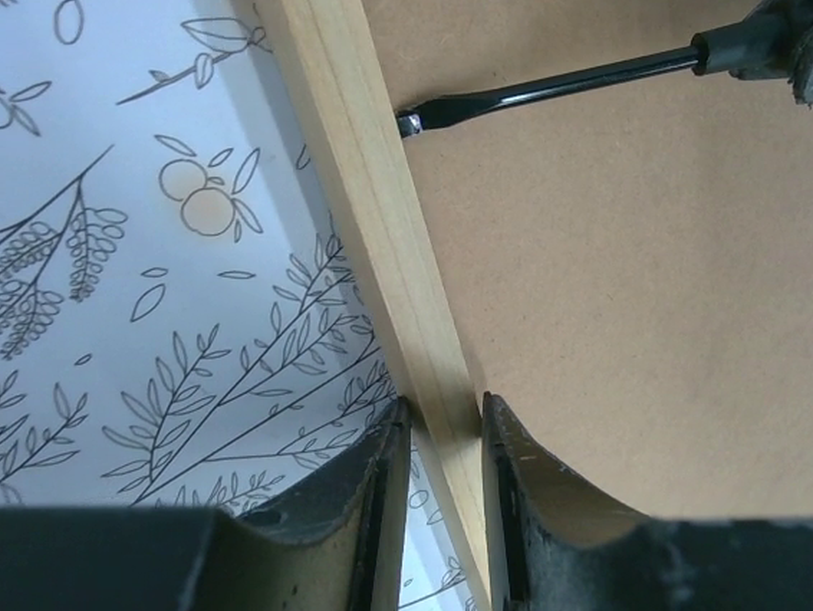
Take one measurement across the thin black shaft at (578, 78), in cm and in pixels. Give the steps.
Actual size ≈ 7.2 cm
Edge pixels: (398, 122), (697, 50)
Apparent size = √((697 − 398)² + (122 − 50)²) = 308 px
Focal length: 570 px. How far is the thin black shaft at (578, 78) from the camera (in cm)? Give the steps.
Distance = focal length × actual size ÷ apparent size = 570 × 7.2 ÷ 308 = 13.3 cm
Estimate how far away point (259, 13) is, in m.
0.108
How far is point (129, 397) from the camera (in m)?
0.116
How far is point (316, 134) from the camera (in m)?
0.114
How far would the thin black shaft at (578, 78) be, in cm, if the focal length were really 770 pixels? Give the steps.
Distance = focal length × actual size ÷ apparent size = 770 × 7.2 ÷ 308 = 18.0 cm
